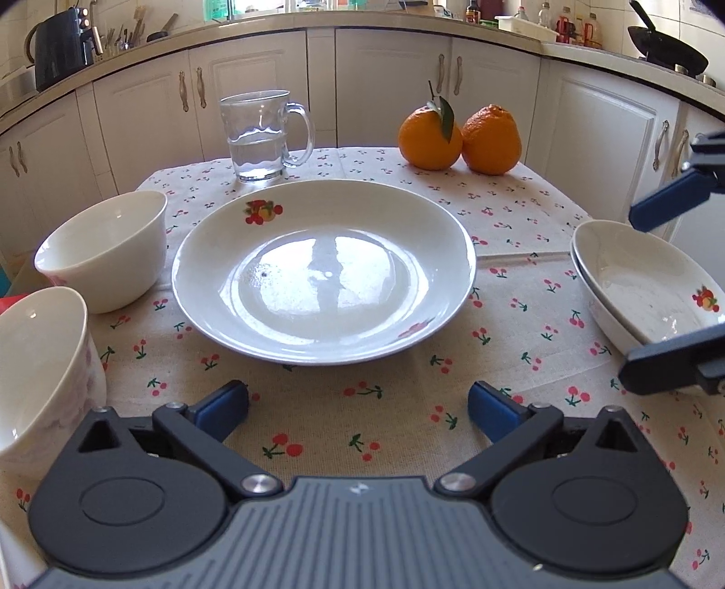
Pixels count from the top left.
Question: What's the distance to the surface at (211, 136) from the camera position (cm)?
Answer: About 94.3 centimeters from the camera.

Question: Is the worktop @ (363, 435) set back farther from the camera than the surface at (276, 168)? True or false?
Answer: False

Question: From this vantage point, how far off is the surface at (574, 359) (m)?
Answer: Roughly 0.169 meters.

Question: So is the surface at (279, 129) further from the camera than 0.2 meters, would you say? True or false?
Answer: True

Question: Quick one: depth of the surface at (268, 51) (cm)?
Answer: I'd say 79.4 centimeters.

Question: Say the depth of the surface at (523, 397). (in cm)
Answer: 15.2 centimeters or so.

